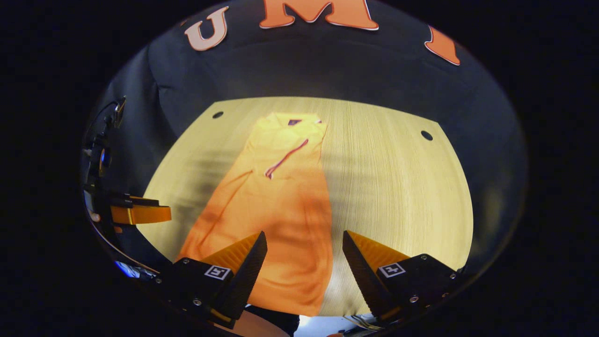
As the crow flies, the spot at pixel column 286, row 186 to the table at column 398, row 187 is 24.9 cm.
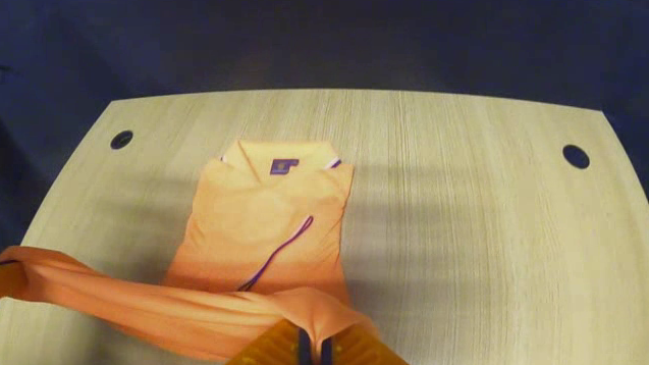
As the crow flies, the shirt at column 266, row 224 to the desk at column 489, row 263 is 27.9 cm.
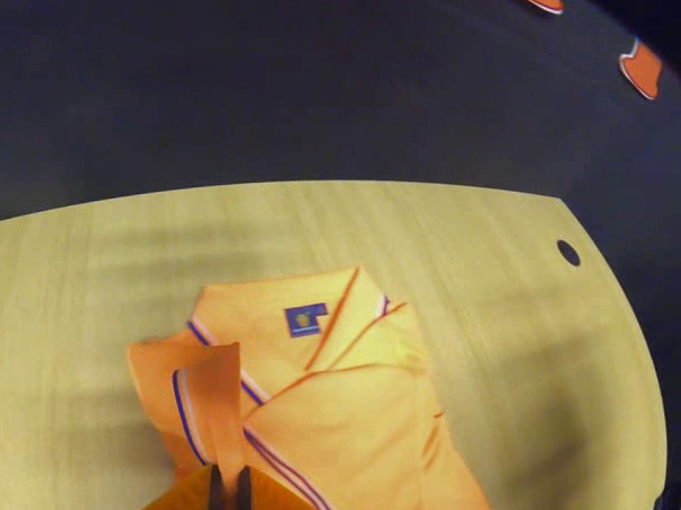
As the crow flies, the orange polo shirt at column 375, row 438 to the wooden table at column 14, row 438 is 31.2 cm.
